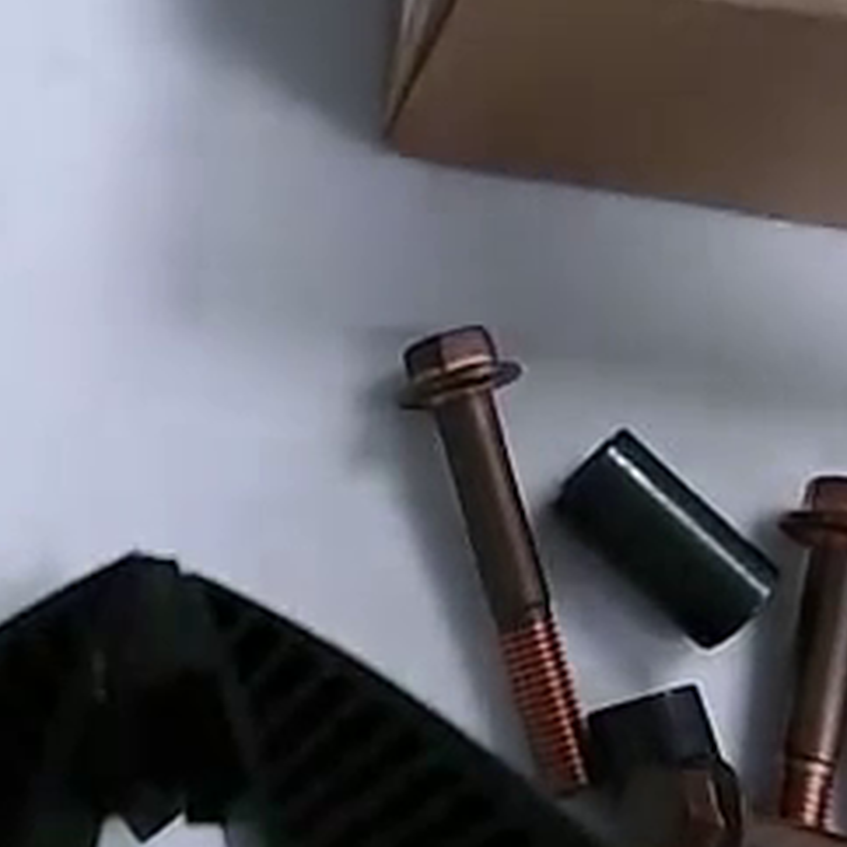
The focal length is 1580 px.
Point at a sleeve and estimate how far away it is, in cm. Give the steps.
Location: (663, 533)
Endpoints: (583, 464), (751, 618)
Apparent size = √((751 − 583)² + (618 − 464)²) = 228 px
Real size ≈ 3.5 cm
Distance = focal length × real size / apparent size = 1580 × 3.5 / 228 = 24.3 cm
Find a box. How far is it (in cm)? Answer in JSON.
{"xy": [820, 99], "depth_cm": 23.9}
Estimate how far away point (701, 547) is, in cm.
24.7
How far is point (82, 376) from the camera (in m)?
0.26
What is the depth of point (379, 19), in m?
0.29
